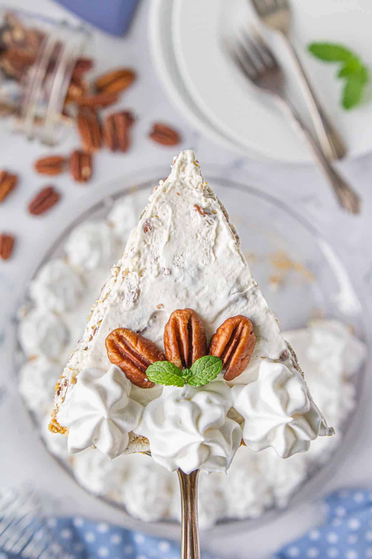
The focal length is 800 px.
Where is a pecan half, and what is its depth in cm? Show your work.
Pixel: (233, 345)
Endpoints: (228, 380), (238, 315)
Apparent size = sqrt((238 - 228)^2 + (380 - 315)^2) = 66 px
Real size ≈ 3.0 cm
Depth = focal length * real size / apparent size = 800 * 3.0 / 66 = 36.4 cm
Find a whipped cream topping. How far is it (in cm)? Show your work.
Pixel: (192, 428)
Endpoints: (134, 429), (240, 430)
Apparent size = sqrt((240 - 134)^2 + (430 - 429)^2) = 106 px
Real size ≈ 4.8 cm
Depth = focal length * real size / apparent size = 800 * 4.8 / 106 = 36.2 cm
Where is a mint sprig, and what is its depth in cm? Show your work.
Pixel: (187, 375)
Endpoints: (147, 375), (221, 369)
Apparent size = sqrt((221 - 147)^2 + (375 - 369)^2) = 74 px
Real size ≈ 3.3 cm
Depth = focal length * real size / apparent size = 800 * 3.3 / 74 = 35.7 cm
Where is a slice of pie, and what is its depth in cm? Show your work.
Pixel: (207, 304)
Endpoints: (174, 159), (194, 468)
Apparent size = sqrt((194 - 174)^2 + (468 - 159)^2) = 310 px
Real size ≈ 14.3 cm
Depth = focal length * real size / apparent size = 800 * 14.3 / 310 = 36.9 cm
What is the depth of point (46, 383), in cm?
51.3
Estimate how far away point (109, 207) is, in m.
0.53
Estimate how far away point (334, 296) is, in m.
0.54
